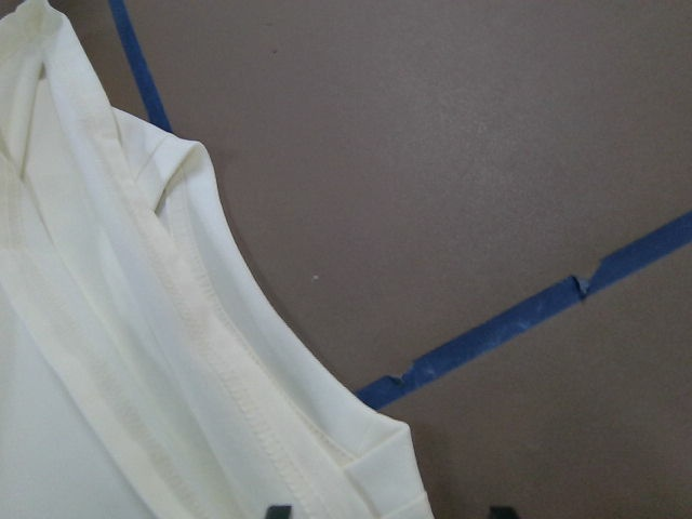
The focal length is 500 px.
Find how much deeper the spot at column 335, row 165 is than the spot at column 668, row 441 in this image. Reply in plain English. Answer: Relative to the spot at column 668, row 441, the spot at column 335, row 165 is further back by 7.6cm.
Measure how far the spot at column 668, row 441 and the spot at column 104, row 494 are from each other. Reply in plain English. Answer: The spot at column 668, row 441 and the spot at column 104, row 494 sit about 21.0cm from each other.
I'd like the distance from the camera to the spot at column 493, row 280. Reply in plain English. Answer: Along the camera's viewing axis, the spot at column 493, row 280 is 19.4cm out.
Camera distance of the spot at column 514, row 306? Reply in plain English. Answer: The distance between the lens and the spot at column 514, row 306 is 18.8cm.
How far would I have to move to get from the spot at column 514, row 306 to the spot at column 335, row 165 in a straight line? Reply in plain English. Answer: In the real scene, the spot at column 514, row 306 and the spot at column 335, row 165 are separated by 10.2cm, point to point.
How far does the spot at column 63, row 458 lie from the point of view of this shot? Reply in plain English. Answer: The spot at column 63, row 458 is at a depth of 21.5cm.
